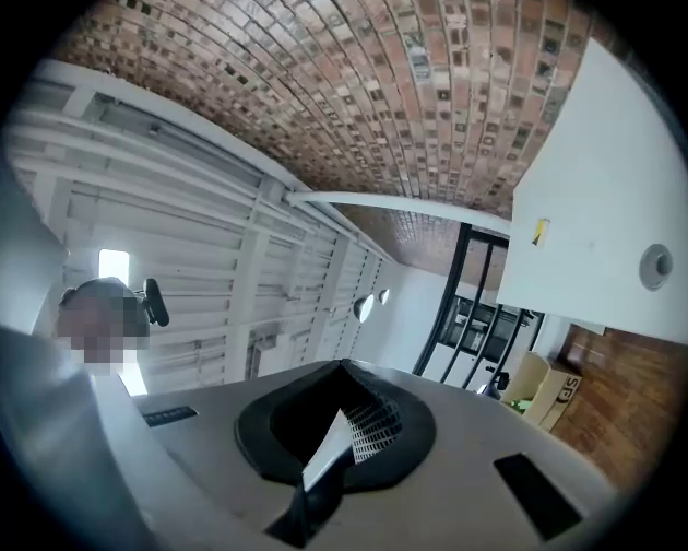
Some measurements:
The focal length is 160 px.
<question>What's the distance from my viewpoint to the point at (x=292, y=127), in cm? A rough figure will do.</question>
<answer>Somewhere near 84cm.</answer>
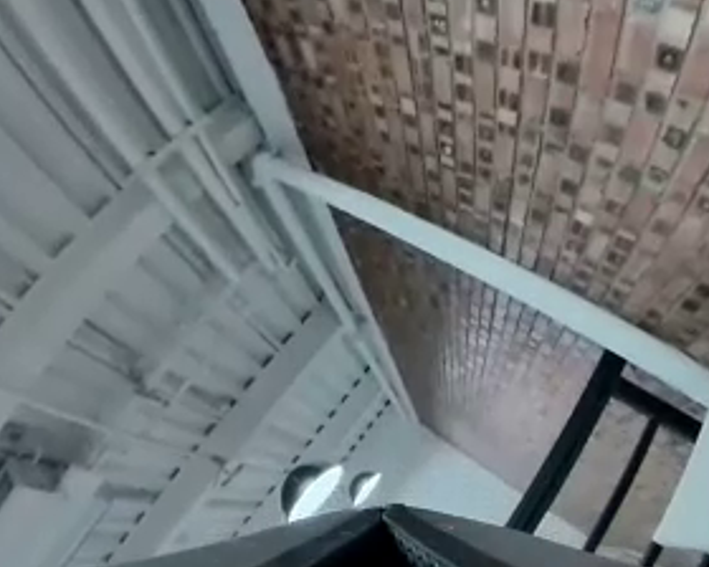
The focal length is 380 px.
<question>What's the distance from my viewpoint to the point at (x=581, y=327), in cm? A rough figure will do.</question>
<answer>Somewhere near 113cm.</answer>
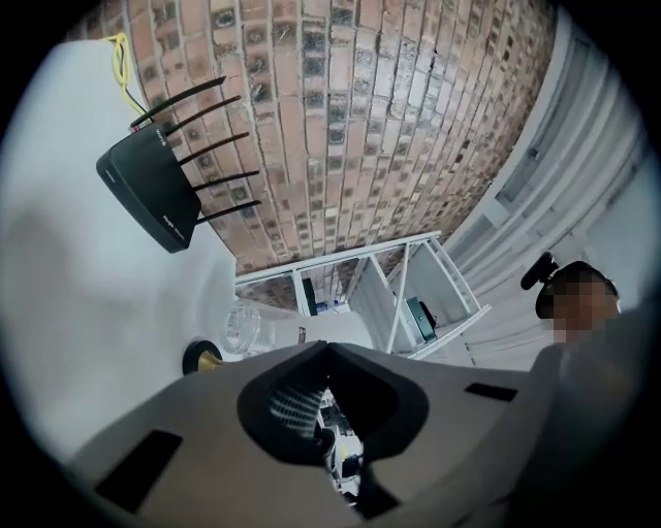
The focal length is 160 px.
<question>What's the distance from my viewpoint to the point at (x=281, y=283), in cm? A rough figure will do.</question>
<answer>Somewhere near 115cm.</answer>
